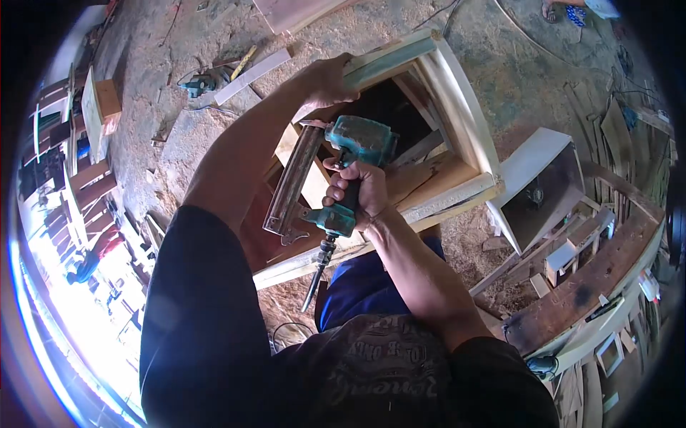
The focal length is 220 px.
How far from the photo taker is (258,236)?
25.64 inches

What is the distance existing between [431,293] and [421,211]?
166 millimetres

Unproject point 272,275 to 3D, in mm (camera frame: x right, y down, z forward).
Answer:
(-209, 157, 542)

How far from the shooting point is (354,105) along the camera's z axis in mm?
1157

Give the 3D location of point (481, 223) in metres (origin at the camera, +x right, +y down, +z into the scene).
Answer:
(0.767, 0.038, 1.120)

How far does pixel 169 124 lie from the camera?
3.879ft

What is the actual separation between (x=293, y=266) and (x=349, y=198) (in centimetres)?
28.1

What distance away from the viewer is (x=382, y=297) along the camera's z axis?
525 mm

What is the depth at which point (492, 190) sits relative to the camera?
1.178ft

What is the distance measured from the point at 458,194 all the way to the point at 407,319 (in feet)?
0.81

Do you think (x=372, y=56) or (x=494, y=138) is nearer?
(x=372, y=56)

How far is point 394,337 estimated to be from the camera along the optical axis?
0.28 meters

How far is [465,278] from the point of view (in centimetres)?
130.1

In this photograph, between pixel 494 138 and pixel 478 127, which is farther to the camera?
pixel 494 138

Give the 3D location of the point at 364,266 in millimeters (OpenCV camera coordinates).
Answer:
(40, 142, 613)

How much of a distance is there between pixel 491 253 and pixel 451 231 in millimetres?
345

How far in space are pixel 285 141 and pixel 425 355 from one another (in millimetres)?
415

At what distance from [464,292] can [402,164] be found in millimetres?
525

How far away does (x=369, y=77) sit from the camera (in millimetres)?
308

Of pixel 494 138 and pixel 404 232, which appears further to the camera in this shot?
pixel 494 138

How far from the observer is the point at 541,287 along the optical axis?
723 millimetres
